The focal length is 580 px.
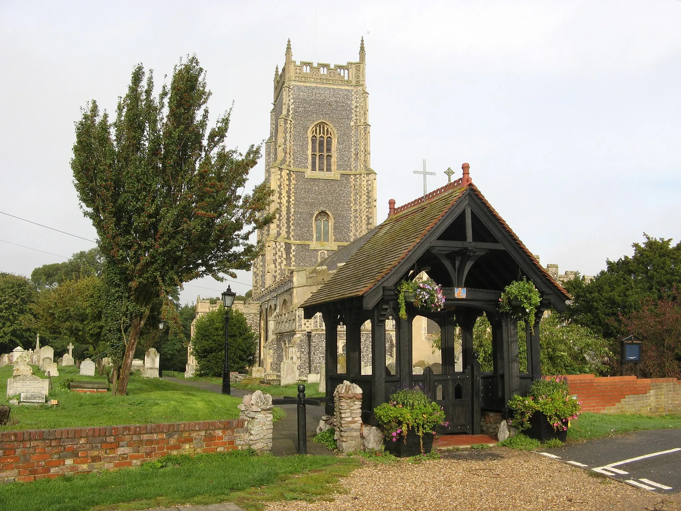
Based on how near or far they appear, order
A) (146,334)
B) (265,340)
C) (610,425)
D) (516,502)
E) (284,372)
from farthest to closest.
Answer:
1. (265,340)
2. (284,372)
3. (146,334)
4. (610,425)
5. (516,502)

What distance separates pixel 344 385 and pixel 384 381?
67 cm

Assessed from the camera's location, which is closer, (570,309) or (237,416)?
(237,416)

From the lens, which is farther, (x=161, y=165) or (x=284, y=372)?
(x=284, y=372)

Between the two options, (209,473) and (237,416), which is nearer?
(209,473)

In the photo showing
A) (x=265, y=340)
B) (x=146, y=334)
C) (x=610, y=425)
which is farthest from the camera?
(x=265, y=340)

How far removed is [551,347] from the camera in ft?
64.5

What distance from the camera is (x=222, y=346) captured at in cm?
4462

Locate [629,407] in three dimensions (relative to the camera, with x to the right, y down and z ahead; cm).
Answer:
(754, 396, 1512)

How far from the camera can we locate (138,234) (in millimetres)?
14797

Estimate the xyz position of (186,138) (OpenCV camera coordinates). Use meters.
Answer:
(-4.14, -3.14, 15.59)

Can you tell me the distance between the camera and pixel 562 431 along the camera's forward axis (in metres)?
10.5

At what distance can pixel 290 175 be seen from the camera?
54.6 m

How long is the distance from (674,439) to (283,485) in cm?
796

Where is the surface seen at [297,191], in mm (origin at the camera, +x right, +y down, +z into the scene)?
(-4053, -5993, 54625)

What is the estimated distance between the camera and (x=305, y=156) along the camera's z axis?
5584 centimetres

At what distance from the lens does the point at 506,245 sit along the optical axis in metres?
10.4

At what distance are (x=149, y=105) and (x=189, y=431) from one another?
9.85 metres

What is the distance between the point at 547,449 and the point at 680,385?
8.90 m

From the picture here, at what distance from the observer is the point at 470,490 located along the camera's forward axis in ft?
24.3

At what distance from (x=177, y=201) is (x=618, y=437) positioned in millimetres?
11668

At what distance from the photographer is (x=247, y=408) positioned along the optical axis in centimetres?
887

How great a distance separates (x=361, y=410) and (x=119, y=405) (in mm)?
5445
